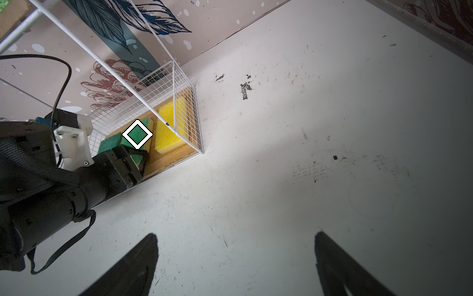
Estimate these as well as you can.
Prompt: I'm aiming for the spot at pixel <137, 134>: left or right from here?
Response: Easy: left.

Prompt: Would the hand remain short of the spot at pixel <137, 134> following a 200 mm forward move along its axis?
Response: Yep

